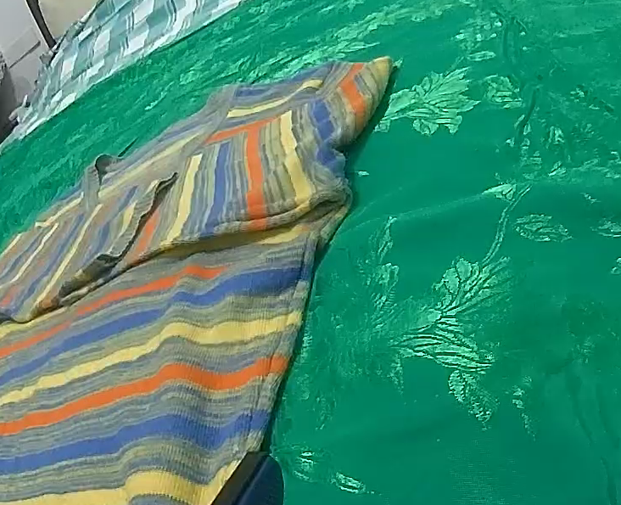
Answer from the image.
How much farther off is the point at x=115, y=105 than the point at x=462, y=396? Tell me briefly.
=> The point at x=115, y=105 is 64.1 cm farther back.
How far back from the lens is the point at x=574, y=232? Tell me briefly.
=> Roughly 17.9 cm from the viewpoint.
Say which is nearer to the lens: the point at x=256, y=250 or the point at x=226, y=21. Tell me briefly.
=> Closer: the point at x=256, y=250
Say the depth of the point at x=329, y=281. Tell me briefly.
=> That's 22.9 cm.
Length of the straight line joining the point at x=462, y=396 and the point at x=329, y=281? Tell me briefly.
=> Roughly 8.9 cm in a straight line.
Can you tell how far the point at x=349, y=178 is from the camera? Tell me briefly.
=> The camera is 28.6 cm from the point at x=349, y=178.
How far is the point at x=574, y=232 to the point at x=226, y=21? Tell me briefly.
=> About 88.9 cm apart.
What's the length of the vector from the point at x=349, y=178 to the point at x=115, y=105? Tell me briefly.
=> Just about 65.2 cm.
